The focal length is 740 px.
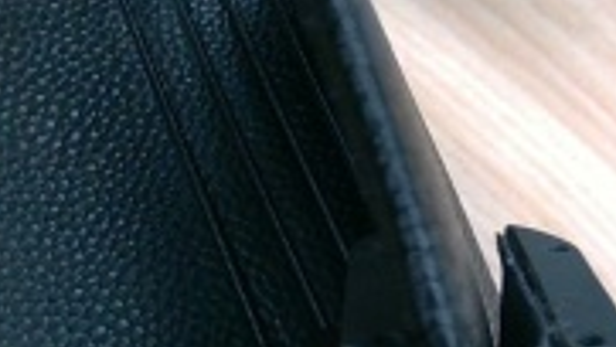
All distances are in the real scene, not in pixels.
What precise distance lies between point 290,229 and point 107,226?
32 mm

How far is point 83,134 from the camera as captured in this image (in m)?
0.14

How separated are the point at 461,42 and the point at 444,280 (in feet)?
0.42

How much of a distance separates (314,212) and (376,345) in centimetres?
5.2

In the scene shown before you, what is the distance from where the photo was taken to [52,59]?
0.14 m

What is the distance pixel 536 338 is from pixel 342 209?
0.185 ft

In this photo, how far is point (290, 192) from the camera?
0.13 meters

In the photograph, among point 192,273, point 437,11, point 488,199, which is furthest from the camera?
point 437,11

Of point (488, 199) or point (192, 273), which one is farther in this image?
point (488, 199)

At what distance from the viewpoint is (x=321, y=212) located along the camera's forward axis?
12.7 cm

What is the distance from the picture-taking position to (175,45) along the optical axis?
15.0 cm

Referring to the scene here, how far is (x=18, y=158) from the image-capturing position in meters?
0.13

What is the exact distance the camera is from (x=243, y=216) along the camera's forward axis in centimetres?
12.1

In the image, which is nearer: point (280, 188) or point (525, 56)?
point (280, 188)

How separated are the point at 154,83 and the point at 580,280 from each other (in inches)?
3.33

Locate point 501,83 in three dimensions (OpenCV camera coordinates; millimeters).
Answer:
(50, -23, 189)

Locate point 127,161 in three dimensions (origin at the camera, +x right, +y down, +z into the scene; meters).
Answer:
(-0.030, -0.002, 0.130)

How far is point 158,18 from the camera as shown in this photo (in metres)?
0.15

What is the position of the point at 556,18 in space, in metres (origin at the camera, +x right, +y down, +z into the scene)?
(0.071, -0.044, 0.208)

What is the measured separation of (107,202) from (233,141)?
24 mm

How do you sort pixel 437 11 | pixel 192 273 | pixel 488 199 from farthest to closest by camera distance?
pixel 437 11 → pixel 488 199 → pixel 192 273

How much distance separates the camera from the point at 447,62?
0.615 ft
